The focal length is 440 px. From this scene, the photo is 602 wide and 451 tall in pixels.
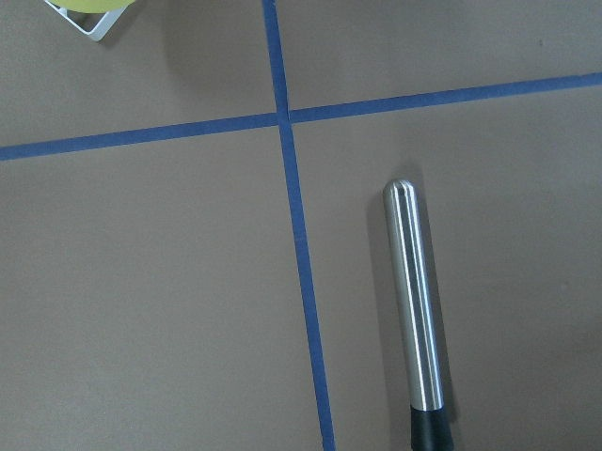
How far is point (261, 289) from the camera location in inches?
13.32

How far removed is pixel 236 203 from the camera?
334mm

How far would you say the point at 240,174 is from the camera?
333mm

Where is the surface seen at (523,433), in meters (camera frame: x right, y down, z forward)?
(0.182, 0.169, 0.357)

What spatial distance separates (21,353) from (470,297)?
0.351 meters

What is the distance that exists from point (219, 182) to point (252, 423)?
190 mm

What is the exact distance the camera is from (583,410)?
1.176 ft

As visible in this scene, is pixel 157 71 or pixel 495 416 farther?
pixel 495 416

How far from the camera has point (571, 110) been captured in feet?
1.126

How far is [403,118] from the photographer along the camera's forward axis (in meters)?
0.337

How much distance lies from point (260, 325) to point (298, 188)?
0.111 meters

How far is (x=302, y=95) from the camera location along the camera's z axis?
33.2cm

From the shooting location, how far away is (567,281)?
351 millimetres

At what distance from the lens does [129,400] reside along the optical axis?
1.108ft

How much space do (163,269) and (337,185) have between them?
0.148m

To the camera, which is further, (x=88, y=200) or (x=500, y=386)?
(x=500, y=386)

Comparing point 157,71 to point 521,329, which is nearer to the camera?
point 157,71

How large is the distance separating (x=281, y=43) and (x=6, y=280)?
273 millimetres

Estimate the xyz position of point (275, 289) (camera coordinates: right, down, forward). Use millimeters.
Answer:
(-20, 48, 339)

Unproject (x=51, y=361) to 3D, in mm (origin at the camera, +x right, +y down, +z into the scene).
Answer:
(-191, 102, 333)

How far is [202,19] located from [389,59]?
0.471 ft
